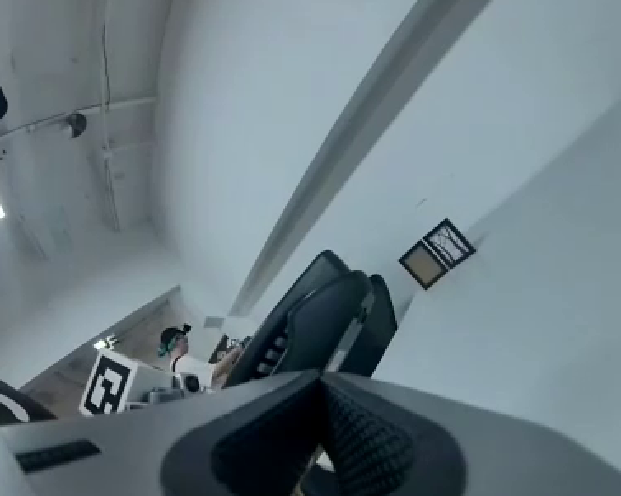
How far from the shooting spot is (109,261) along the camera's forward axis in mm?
2304

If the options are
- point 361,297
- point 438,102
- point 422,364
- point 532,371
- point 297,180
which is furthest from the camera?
point 297,180

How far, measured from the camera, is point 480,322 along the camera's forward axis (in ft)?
1.330

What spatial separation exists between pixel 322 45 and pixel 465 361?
1109 millimetres

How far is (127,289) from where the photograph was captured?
2258 mm

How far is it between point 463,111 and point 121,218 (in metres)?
3.073

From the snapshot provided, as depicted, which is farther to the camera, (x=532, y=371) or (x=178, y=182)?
(x=178, y=182)

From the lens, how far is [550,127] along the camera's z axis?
1.880 feet

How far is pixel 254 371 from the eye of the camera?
0.170 meters

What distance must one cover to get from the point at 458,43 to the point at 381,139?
0.479 m

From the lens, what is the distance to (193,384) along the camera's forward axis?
0.228 m

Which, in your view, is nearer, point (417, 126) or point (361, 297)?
point (361, 297)

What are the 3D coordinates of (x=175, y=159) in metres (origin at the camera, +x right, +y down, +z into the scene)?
(-1.075, -0.701, 1.814)

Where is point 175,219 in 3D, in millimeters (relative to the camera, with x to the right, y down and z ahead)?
(-1298, -269, 2261)

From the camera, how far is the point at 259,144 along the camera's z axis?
1.231 metres

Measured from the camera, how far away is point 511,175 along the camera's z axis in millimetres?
725

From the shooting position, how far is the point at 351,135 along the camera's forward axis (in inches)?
41.50

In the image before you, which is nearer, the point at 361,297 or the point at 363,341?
the point at 361,297

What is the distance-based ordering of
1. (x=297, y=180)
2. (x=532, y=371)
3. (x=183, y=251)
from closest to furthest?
(x=532, y=371) < (x=297, y=180) < (x=183, y=251)

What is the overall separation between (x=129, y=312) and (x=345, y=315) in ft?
9.021

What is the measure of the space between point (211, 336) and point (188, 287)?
2.957 feet

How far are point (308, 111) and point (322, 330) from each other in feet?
3.406

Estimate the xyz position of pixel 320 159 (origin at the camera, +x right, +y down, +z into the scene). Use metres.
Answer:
(0.042, -0.412, 1.116)
